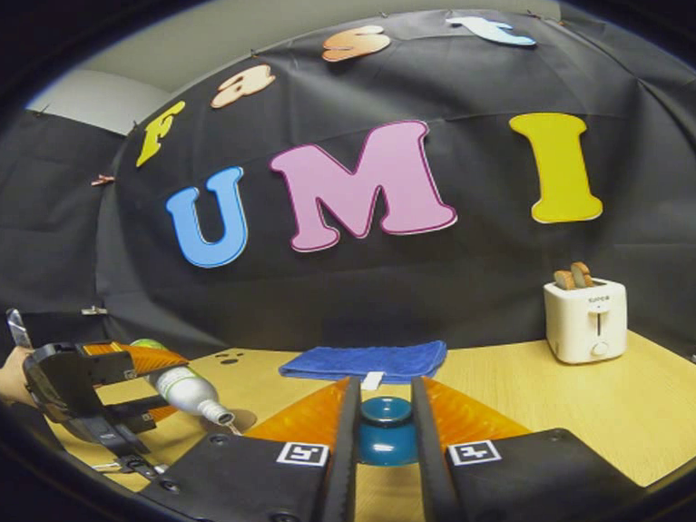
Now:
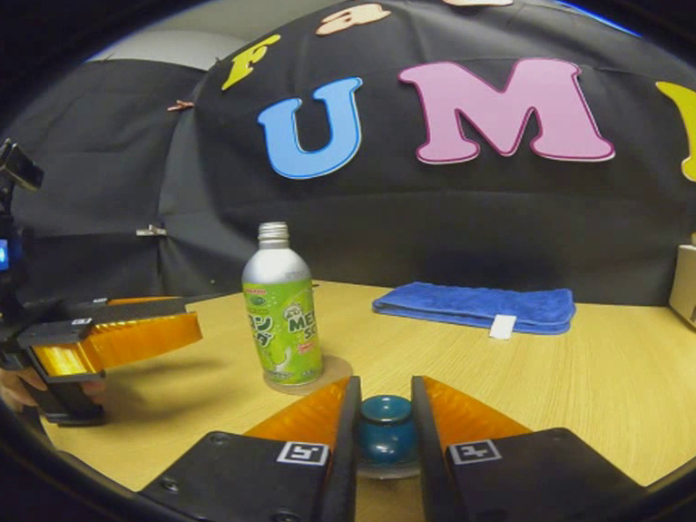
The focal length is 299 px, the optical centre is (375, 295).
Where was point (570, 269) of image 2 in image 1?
[446, 321]
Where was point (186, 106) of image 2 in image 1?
[107, 181]
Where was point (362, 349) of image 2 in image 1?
[260, 414]
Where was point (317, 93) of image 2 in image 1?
[209, 184]
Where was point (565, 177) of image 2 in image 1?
[417, 247]
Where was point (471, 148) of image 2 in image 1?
[332, 234]
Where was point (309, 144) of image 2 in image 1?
[209, 235]
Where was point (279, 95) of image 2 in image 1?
[180, 182]
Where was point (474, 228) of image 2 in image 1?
[349, 299]
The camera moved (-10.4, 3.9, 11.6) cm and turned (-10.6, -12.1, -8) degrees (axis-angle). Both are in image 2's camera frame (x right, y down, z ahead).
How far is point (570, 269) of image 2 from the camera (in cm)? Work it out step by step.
Match in image 1: (446, 321)
Lens distortion: too large to triangulate
Depth by eye: about 48.5 cm
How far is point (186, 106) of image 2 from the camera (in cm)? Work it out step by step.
Match in image 1: (107, 181)
Lens distortion: too large to triangulate
Depth by eye: about 76.7 cm
